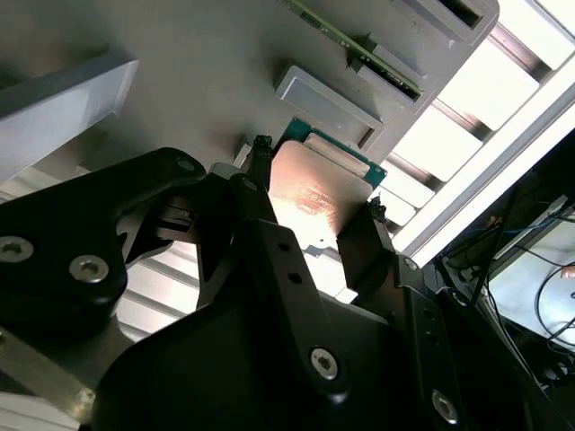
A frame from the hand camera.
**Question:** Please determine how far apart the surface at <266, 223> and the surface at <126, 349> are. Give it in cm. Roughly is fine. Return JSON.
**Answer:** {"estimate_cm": 4}

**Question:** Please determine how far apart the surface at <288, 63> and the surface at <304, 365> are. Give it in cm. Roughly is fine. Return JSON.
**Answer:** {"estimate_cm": 16}

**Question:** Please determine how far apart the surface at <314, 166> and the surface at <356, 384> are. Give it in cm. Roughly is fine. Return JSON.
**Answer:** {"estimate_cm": 9}

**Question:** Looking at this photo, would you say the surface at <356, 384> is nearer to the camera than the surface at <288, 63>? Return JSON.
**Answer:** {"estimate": true}

